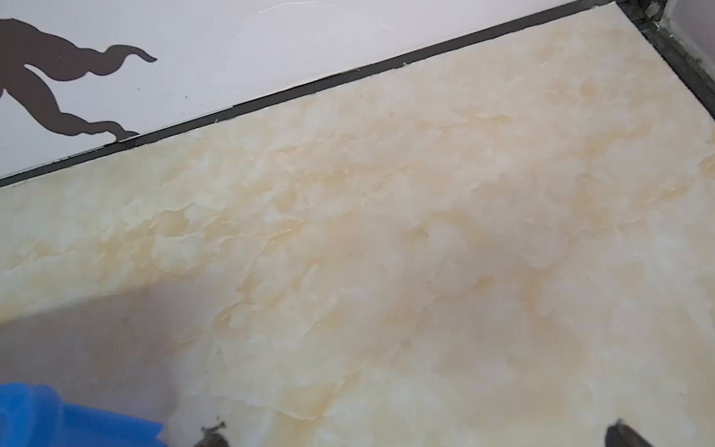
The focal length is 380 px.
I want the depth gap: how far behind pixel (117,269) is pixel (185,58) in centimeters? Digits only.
6.5
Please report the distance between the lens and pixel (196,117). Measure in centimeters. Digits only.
44.3
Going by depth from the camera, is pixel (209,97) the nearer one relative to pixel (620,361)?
No.
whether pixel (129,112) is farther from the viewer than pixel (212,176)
Yes.
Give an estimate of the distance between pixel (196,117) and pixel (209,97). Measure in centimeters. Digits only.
2.7
